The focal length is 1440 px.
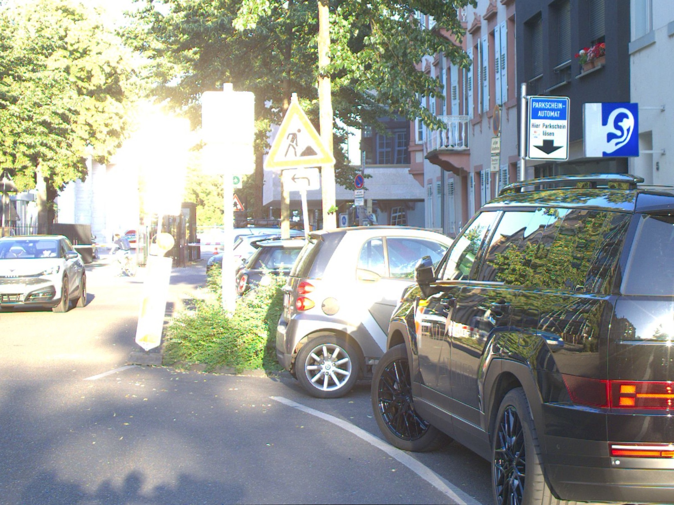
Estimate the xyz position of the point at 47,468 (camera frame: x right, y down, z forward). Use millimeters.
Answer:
(-1834, 1358, 9144)

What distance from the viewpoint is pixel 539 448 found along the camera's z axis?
6607 mm

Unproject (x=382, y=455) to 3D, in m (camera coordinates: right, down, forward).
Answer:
(0.31, 1.34, 9.60)

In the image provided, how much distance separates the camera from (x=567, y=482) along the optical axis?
634cm

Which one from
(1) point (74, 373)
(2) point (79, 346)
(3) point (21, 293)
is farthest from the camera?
(3) point (21, 293)

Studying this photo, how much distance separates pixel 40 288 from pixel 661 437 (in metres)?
23.9

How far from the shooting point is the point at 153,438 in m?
10.4

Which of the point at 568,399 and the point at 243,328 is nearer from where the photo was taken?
the point at 568,399

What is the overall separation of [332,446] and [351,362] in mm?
2964

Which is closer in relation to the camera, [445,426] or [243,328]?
[445,426]

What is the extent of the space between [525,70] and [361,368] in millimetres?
22027

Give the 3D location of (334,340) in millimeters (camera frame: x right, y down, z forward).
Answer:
(-20, 782, 12851)

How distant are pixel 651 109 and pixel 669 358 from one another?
16099 mm

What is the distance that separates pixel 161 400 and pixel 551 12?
61.0 feet

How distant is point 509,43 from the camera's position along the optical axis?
117 feet

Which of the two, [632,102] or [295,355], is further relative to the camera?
[632,102]

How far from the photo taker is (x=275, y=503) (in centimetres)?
790

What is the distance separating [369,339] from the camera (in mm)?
12888

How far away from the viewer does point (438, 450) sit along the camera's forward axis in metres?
9.44

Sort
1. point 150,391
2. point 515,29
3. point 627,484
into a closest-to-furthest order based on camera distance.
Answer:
point 627,484, point 150,391, point 515,29

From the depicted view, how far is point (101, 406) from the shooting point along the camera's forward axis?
12.5 metres

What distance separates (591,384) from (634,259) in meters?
0.57

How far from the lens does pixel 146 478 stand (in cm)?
874
